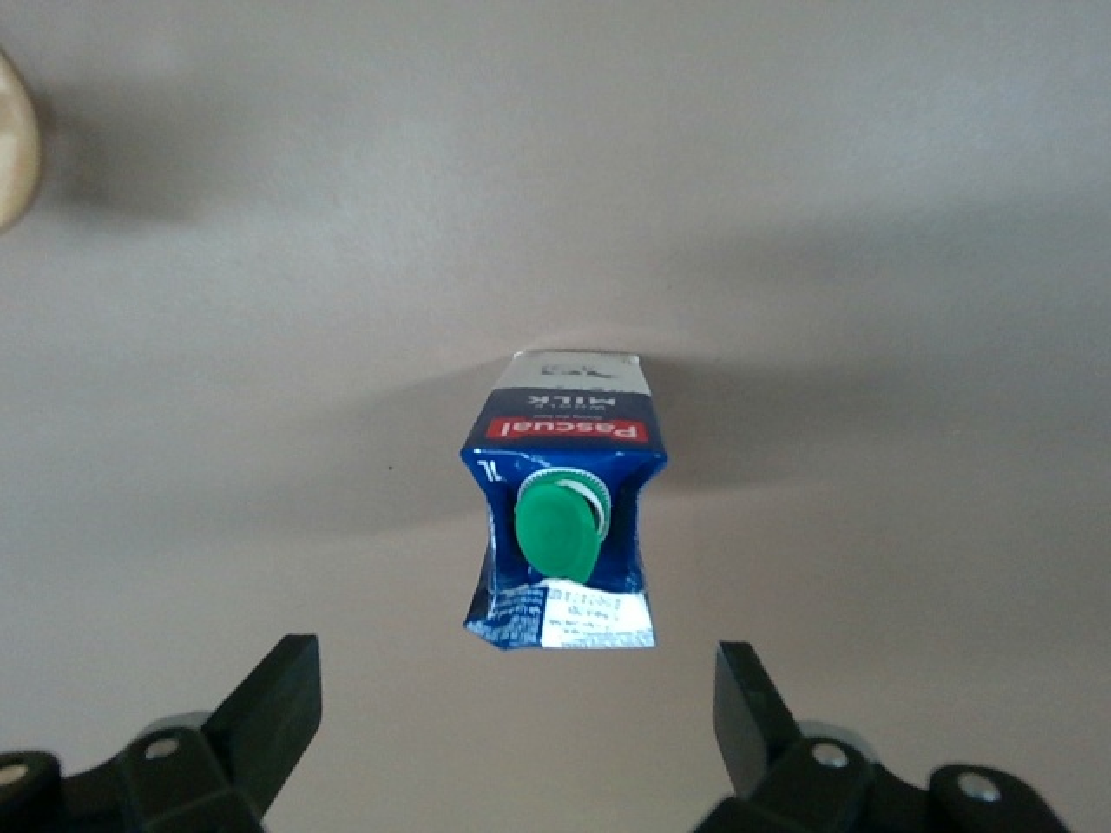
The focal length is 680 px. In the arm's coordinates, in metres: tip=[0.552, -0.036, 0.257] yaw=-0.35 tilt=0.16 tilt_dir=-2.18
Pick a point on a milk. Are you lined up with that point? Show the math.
Milk: pixel (563, 530)
Going straight down, the gripper lands at: (536, 569)
Gap right in the image ~ 0.010 m
Gap up in the image ~ 0.017 m
Image right, in the arm's axes = (cos(yaw), sin(yaw)) = (cos(-0.35), sin(-0.35)) = (0.939, -0.343)
Image up, in the arm's axes = (-sin(yaw), cos(yaw)) = (0.343, 0.939)
Move = gap right * image right + gap up * image up = 0.010 * (0.939, -0.343) + 0.017 * (0.343, 0.939) = (0.015, 0.013) m
New position = tip + move = (0.552, -0.036) + (0.015, 0.013) = (0.567, -0.023) m
Length of the move = sqrt(0.015**2 + 0.013**2) = 0.01985 m
Lined up (within 0.02 m)? 0.01985 < 0.02, so yes
